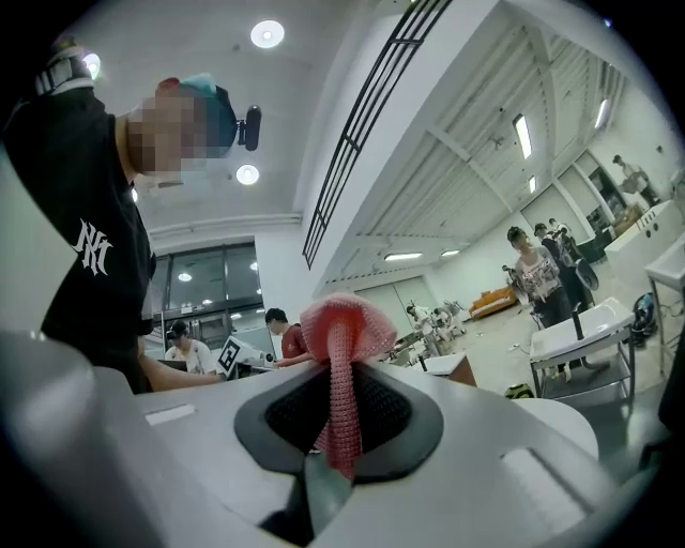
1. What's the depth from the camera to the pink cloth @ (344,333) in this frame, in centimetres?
9.9 centimetres
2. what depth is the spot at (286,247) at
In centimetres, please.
457.7 centimetres
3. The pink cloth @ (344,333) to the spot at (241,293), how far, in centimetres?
460.3 centimetres
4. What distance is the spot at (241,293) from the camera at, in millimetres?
3843 millimetres
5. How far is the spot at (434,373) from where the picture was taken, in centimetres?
135.9 centimetres
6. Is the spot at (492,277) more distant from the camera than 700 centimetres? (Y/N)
N
